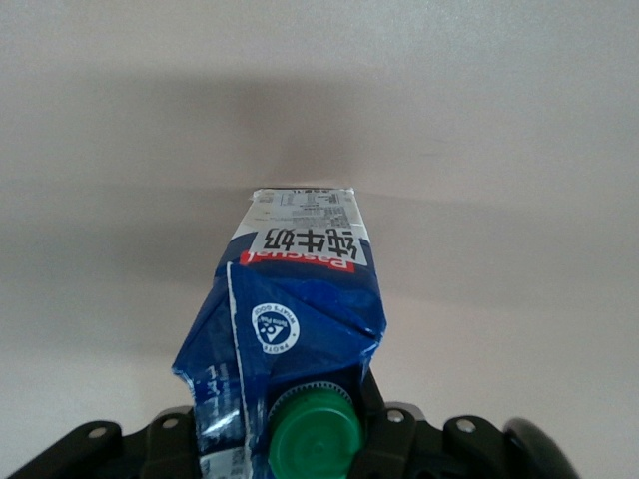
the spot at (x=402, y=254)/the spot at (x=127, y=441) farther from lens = The spot at (x=402, y=254).
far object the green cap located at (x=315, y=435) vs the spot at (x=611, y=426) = The spot at (x=611, y=426).
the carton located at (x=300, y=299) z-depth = 13.1 cm.
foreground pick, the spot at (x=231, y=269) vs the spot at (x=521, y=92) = The spot at (x=231, y=269).
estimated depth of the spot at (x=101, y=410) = 39.4 cm.
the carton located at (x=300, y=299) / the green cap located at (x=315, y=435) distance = 4.2 cm.
